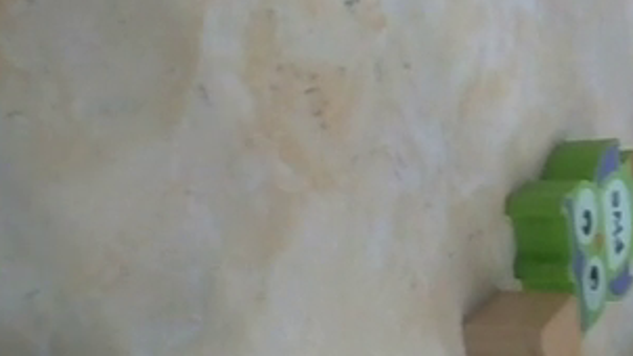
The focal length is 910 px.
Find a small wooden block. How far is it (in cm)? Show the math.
Location: (525, 327)
Edge pixels: (466, 348), (581, 348)
Size in pixels = 581 - 466 = 115 px
Physical size ≈ 3.3 cm
Distance from the camera = focal length × physical size / size in pixels = 910 × 3.3 / 115 = 26.1 cm
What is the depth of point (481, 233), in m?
0.27
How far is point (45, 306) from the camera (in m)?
0.15
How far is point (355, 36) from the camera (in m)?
0.21
